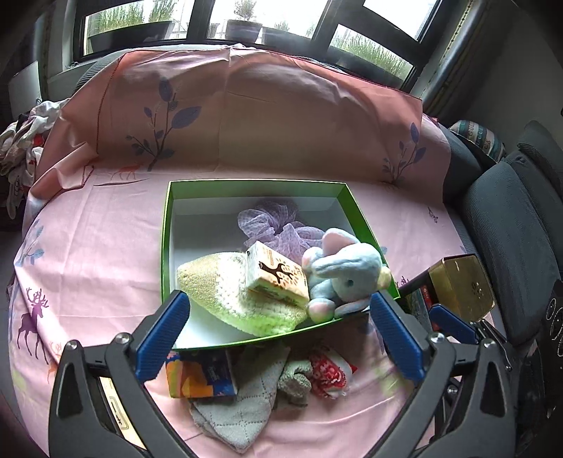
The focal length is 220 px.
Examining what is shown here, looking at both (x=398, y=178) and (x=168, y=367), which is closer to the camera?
(x=168, y=367)

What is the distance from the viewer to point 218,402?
16.3cm

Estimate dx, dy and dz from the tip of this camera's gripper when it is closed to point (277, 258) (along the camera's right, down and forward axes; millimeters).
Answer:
(-6, -4, 103)

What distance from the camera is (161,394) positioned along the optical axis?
0.529 ft

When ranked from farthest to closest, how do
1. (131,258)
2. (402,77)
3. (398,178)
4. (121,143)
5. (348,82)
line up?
(402,77) → (398,178) → (348,82) → (121,143) → (131,258)

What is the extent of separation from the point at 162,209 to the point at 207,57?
0.308 meters

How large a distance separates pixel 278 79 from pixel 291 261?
353mm

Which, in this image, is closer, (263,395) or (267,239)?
(263,395)

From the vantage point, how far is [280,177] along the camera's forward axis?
427mm

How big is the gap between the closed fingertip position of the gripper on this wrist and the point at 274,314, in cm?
8.8

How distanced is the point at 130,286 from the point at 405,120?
26.07 inches

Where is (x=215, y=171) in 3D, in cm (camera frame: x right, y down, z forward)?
(-12.6, -11.2, 38.4)

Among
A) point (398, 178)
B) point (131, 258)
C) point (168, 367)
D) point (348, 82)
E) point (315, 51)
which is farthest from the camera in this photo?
point (315, 51)

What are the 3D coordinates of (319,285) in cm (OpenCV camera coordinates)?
(4.3, 6.4, 24.3)

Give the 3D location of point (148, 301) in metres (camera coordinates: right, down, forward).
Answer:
(-0.165, 0.088, 0.219)

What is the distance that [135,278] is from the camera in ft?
0.747

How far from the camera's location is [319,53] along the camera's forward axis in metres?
0.780

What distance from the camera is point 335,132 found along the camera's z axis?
434 mm

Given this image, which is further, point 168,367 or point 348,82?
point 348,82

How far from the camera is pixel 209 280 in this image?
227 mm

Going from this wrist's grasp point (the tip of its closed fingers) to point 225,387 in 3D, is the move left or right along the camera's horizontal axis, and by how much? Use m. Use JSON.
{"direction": "left", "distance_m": 0.055}

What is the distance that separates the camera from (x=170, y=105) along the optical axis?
317 mm

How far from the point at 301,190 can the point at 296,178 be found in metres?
0.126

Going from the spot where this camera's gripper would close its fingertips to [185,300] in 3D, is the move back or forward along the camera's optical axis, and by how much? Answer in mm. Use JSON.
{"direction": "back", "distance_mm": 26}

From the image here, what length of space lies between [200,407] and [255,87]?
49.7 cm

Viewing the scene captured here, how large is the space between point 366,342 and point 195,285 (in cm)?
24.3

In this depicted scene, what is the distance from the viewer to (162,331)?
3.04 inches
